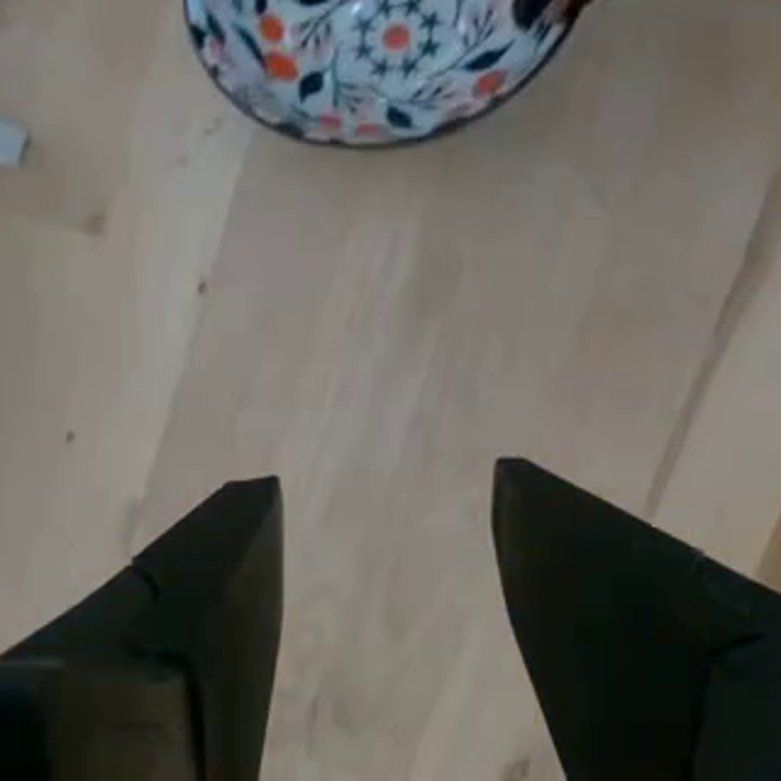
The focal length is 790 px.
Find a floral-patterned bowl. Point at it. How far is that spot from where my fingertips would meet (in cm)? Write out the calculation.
Where the fingertips would meet: pixel (380, 488), depth ~ 11.0 cm
Floral-patterned bowl: pixel (362, 45), depth ~ 27.0 cm
Forward = object depth - fingertip depth = 27.0 - 11.0 = 16.0 cm
Right of the fingertips ~ 0.9 cm
Down from the fingertips ~ -12.3 cm
Total distance = sqrt(forward**2 + right**2 + down**2) = sqrt(16.0**2 + 0.9**2 + (-12.3)**2) = 20.2 cm
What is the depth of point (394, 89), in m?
0.264
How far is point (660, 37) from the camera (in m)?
0.279
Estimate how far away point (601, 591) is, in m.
0.074
